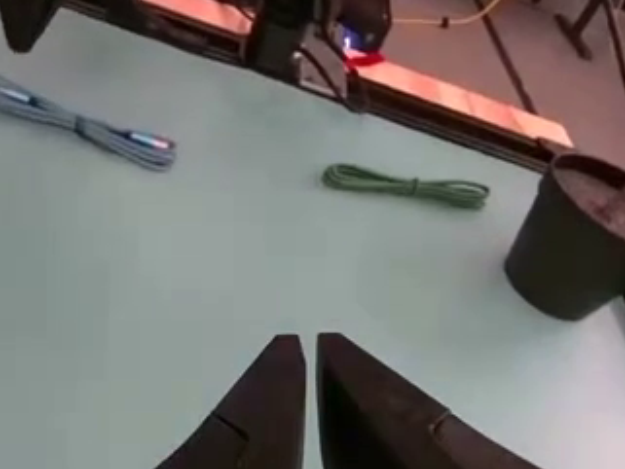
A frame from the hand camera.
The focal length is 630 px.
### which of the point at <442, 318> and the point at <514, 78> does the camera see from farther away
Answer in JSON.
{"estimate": "point at <514, 78>"}

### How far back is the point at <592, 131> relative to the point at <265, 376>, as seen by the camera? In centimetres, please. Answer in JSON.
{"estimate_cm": 303.3}

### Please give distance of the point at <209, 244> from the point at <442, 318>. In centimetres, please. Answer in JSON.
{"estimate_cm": 17.8}

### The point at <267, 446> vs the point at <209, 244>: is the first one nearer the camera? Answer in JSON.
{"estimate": true}

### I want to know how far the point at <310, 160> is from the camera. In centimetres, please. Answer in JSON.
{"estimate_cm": 55.5}

